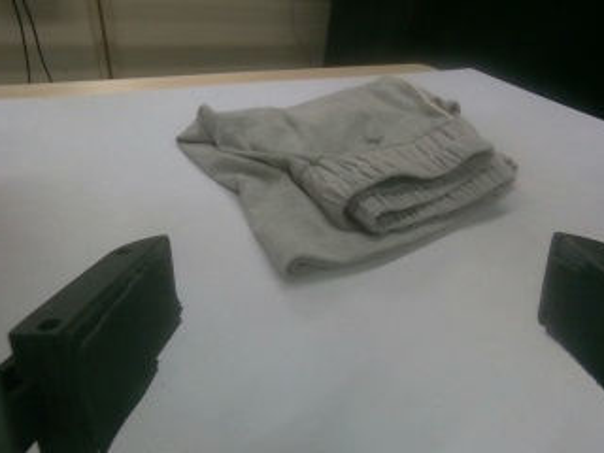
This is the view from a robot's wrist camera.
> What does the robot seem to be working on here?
It seems to be handling or folding a piece of clothing on a table.
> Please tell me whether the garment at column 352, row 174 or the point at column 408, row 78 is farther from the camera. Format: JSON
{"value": "point at column 408, row 78"}
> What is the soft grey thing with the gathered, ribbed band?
It is a piece of clothing with an elastic waistband, likely a pair of shorts or trousers.
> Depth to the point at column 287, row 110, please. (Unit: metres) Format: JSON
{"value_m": 0.358}
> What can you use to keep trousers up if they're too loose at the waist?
A belt or suspenders
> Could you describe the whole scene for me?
A partly folded grey garment lies on a white tabletop with a light wooden edge behind it. Two dark gripper fingers reach in from the left and right sides. The background has a beige surface with thin cables on the left and a dark area on the right.
